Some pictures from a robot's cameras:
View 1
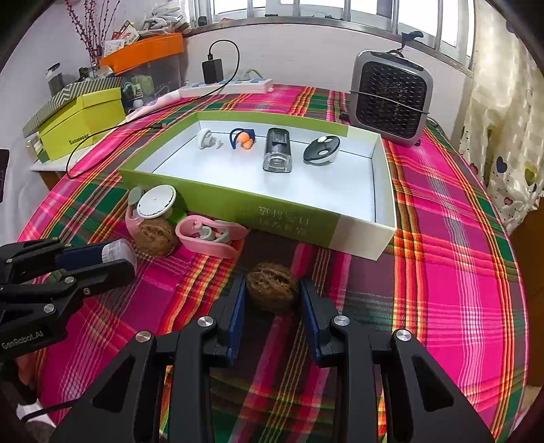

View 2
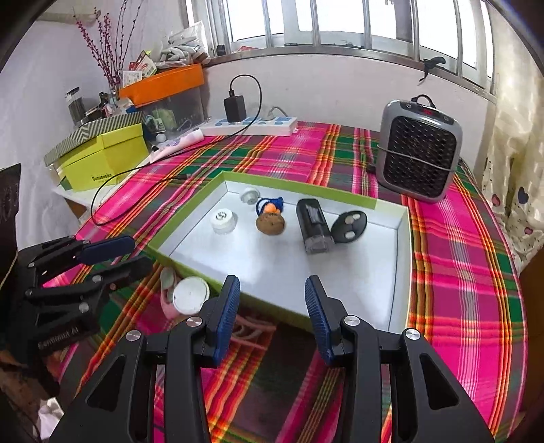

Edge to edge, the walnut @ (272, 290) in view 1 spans 0.03m.
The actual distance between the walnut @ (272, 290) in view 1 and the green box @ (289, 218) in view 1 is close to 0.05m.
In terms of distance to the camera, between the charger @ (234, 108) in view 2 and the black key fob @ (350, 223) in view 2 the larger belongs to the charger.
